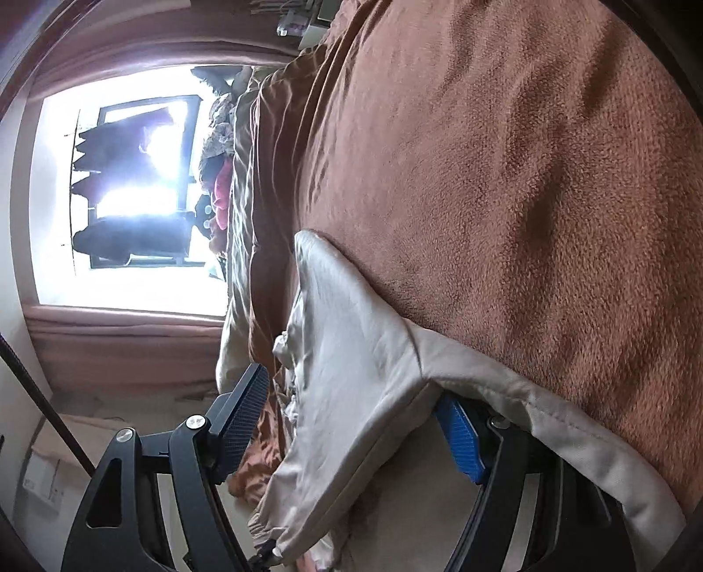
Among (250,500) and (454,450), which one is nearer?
(454,450)

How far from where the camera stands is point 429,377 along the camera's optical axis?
90 mm

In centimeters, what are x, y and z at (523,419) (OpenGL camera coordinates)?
(5.2, -3.7, -6.2)

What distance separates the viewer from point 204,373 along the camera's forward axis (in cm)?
155.0

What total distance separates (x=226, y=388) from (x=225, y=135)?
131.1 cm

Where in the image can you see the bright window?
(132,176)

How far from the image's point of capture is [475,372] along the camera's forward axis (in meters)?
0.078

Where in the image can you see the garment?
[352,352]

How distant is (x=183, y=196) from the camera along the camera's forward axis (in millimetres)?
1840

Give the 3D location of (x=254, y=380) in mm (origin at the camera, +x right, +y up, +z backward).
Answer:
(-36, -34, -99)

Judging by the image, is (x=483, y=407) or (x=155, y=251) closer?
(x=483, y=407)

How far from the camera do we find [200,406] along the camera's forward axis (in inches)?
63.81

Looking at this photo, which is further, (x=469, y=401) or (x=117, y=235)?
(x=117, y=235)

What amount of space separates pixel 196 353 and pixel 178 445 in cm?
171.8

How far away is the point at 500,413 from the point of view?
0.070 metres

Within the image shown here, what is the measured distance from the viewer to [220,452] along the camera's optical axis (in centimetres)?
6.3

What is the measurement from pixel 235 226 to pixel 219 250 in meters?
1.010

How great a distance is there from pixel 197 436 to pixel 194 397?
6.393 feet

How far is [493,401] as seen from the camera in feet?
0.232
